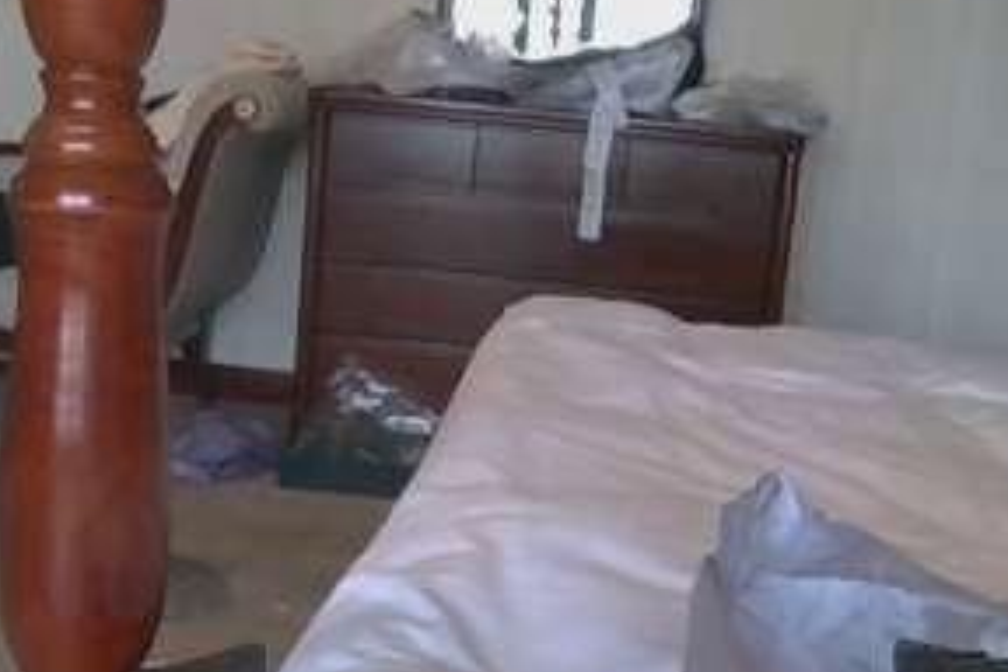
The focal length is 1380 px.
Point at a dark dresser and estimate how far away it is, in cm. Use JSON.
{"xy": [446, 204], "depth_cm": 331.4}
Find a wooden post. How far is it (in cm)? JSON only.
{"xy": [89, 404], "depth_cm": 75.9}
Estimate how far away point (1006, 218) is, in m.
3.723
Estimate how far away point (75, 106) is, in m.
0.738
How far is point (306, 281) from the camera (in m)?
3.384
